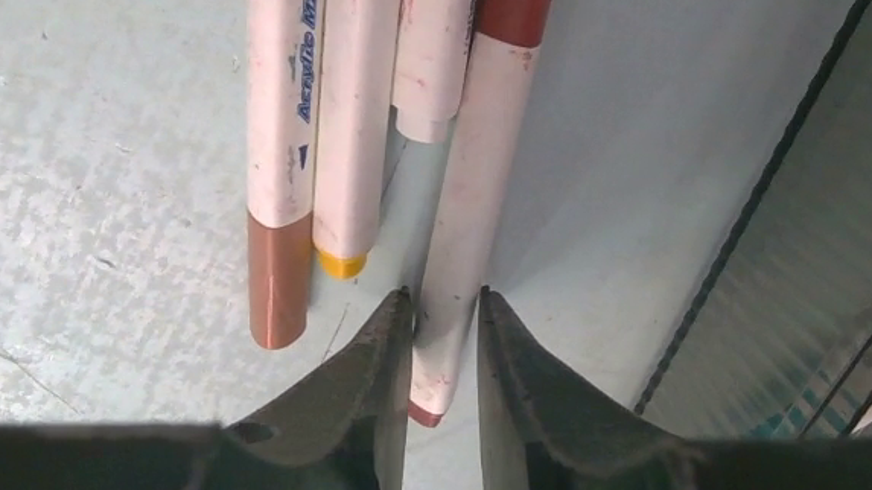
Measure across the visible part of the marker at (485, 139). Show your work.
Real span ≈ 1.2 cm
Edges: (453, 133), (514, 146)
Span in pixels = √((514 − 453)² + (146 − 133)²) = 62 px
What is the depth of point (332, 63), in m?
0.112
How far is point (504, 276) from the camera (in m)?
0.153
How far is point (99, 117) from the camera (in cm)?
12.0
